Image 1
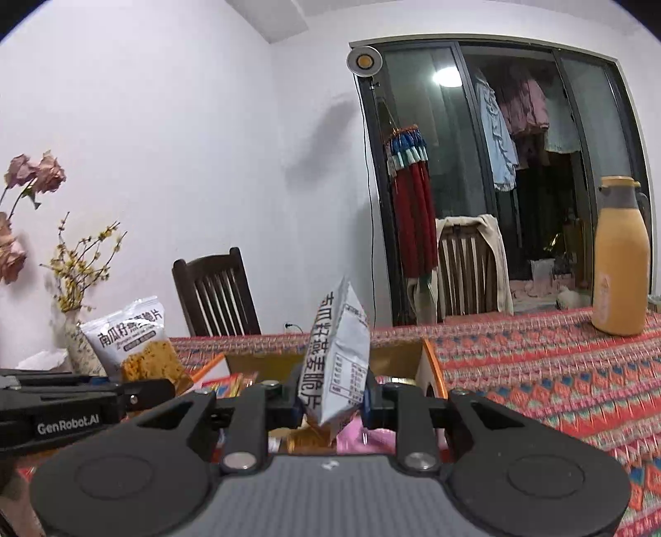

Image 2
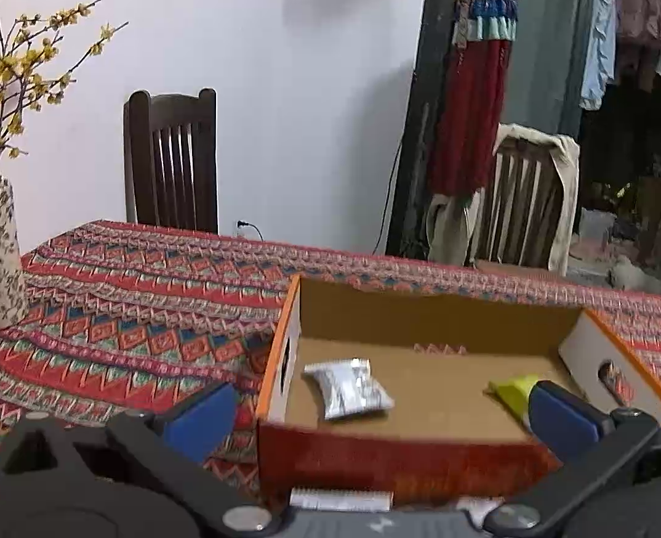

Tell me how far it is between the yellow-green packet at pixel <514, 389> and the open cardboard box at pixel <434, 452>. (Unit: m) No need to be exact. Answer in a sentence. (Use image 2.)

The distance of the yellow-green packet at pixel <514, 389> from the open cardboard box at pixel <434, 452> is about 0.2 m.

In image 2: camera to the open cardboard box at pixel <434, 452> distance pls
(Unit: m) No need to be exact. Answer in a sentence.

The estimated depth of the open cardboard box at pixel <434, 452> from the camera is 0.3 m.

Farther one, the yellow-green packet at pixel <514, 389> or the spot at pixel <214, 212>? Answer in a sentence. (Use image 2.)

Between the yellow-green packet at pixel <514, 389> and the spot at pixel <214, 212>, the object deeper in the scene is the spot at pixel <214, 212>.

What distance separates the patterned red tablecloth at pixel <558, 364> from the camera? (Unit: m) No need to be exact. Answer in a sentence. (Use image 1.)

The distance from the camera to the patterned red tablecloth at pixel <558, 364> is 0.4 m.

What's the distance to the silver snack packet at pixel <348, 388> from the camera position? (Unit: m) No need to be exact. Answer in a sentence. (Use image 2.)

The picture puts the silver snack packet at pixel <348, 388> at a depth of 0.4 m.

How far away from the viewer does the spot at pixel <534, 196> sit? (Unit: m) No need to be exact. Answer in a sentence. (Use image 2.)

The camera sees the spot at pixel <534, 196> at a depth of 1.6 m.

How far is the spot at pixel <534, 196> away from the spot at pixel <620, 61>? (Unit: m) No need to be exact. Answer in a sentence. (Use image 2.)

The real-world distance between the spot at pixel <534, 196> and the spot at pixel <620, 61> is approximately 2.0 m.

